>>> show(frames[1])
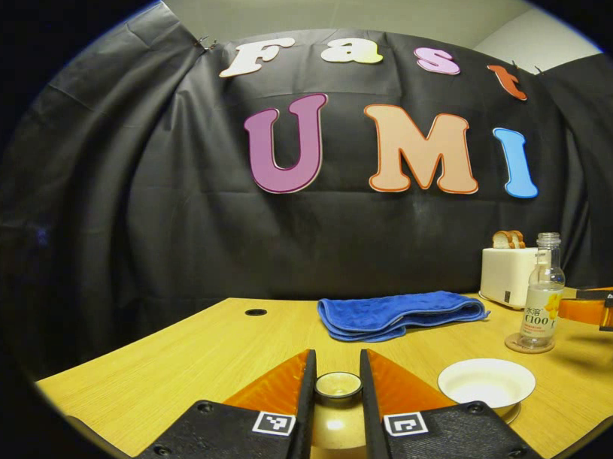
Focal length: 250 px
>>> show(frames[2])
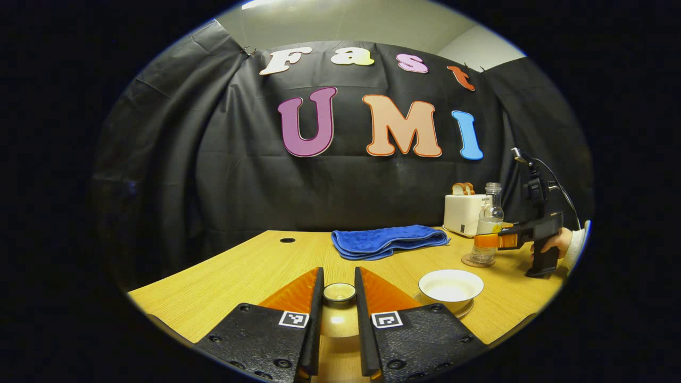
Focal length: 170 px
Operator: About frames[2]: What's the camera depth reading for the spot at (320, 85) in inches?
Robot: Depth: 25.5 inches.
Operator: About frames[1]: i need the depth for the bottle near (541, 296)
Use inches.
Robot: Estimated at 7.6 inches.
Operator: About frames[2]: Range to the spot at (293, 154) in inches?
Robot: Roughly 26.1 inches.
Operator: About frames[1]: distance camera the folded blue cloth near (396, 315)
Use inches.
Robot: Around 15.2 inches.
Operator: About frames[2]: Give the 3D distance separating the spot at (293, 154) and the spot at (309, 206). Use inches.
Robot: roughly 9.8 inches
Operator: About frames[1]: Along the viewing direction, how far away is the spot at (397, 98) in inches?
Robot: Depth: 24.8 inches.
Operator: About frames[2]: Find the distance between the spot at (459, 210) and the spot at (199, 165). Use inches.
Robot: Roughly 40.0 inches.
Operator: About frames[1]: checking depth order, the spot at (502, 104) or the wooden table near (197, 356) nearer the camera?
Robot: the wooden table near (197, 356)
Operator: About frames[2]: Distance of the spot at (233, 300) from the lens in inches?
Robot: I'd estimate 6.7 inches.
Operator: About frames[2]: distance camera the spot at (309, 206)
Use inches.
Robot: The camera is 27.1 inches from the spot at (309, 206).
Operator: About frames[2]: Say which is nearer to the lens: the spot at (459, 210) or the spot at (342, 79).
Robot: The spot at (459, 210) is closer to the camera.
